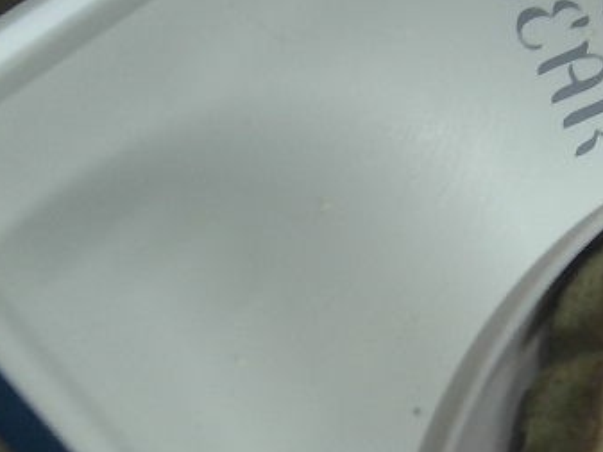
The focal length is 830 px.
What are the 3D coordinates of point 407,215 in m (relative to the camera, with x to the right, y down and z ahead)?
(0.032, -0.003, 0.251)

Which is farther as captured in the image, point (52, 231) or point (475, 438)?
point (52, 231)

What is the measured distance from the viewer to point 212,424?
22.4 centimetres

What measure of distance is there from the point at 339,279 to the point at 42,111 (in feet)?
0.31

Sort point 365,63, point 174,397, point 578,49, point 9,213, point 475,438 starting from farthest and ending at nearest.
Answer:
point 578,49, point 365,63, point 174,397, point 9,213, point 475,438

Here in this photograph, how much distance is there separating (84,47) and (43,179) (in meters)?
0.03

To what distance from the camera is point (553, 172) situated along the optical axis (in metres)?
0.28

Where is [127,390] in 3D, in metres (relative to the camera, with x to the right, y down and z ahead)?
(-0.044, 0.042, 0.212)

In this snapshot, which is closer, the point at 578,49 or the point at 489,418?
the point at 489,418

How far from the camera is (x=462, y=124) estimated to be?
25.9 centimetres

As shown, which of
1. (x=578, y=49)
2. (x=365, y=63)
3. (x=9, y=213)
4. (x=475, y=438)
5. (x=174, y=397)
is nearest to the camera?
(x=475, y=438)

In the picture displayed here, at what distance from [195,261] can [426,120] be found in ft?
0.28

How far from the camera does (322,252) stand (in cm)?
23.7

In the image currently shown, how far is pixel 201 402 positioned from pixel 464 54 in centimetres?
13.1

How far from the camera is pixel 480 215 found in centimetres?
26.5

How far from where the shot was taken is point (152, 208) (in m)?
0.21

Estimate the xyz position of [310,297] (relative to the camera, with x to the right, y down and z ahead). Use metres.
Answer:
(0.003, 0.020, 0.237)

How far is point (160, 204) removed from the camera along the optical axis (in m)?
0.21

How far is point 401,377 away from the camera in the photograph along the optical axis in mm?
255

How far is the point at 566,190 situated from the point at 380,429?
0.10 m

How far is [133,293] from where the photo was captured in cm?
21.1

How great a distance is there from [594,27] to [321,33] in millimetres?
110

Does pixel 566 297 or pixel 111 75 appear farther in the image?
pixel 111 75
